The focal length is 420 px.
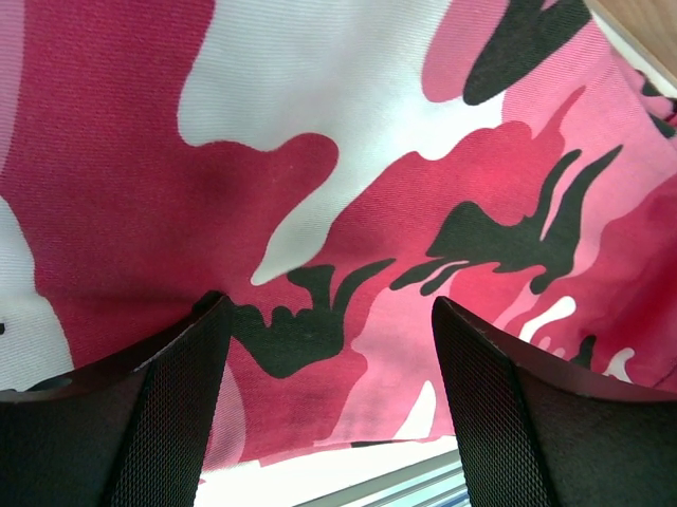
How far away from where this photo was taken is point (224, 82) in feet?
0.305

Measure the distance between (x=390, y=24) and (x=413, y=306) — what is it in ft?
0.399

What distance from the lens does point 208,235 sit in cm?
11.5

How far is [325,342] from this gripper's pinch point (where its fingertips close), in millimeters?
27

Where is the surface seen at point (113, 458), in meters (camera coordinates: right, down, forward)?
(-0.039, 0.035, 0.070)

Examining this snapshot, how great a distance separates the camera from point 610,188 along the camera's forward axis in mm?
209

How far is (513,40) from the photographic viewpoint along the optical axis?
4.84 inches

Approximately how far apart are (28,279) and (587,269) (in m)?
0.259

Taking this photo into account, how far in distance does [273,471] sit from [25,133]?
19.6 centimetres

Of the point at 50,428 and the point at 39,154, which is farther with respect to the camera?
the point at 39,154

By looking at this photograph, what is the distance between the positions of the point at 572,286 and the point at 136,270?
23.4 centimetres

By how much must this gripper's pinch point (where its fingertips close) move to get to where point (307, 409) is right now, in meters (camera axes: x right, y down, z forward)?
(-0.010, 0.045, 0.021)

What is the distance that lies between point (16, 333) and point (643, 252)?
310 millimetres

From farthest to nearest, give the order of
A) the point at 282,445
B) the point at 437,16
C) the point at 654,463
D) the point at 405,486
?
1. the point at 405,486
2. the point at 282,445
3. the point at 437,16
4. the point at 654,463

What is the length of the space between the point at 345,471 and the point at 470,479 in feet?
0.551

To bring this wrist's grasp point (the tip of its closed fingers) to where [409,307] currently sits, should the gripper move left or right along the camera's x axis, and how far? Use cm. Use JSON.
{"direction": "right", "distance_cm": 3.5}

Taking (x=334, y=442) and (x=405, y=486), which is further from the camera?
(x=405, y=486)

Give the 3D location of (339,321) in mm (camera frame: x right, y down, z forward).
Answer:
(0, 27, 171)

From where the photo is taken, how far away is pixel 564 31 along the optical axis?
0.129 meters

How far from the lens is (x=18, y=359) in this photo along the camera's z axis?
10.5 cm

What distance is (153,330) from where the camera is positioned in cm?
12.4

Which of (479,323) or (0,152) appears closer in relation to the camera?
(0,152)

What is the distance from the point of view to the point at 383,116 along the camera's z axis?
121 millimetres

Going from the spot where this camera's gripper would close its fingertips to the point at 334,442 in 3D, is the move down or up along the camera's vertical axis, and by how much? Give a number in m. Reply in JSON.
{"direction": "down", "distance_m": 0.063}

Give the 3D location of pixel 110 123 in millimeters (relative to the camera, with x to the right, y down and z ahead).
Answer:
(-49, -28, 88)

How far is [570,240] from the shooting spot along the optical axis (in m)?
0.215

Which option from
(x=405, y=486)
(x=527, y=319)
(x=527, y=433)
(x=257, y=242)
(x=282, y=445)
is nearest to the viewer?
(x=527, y=433)
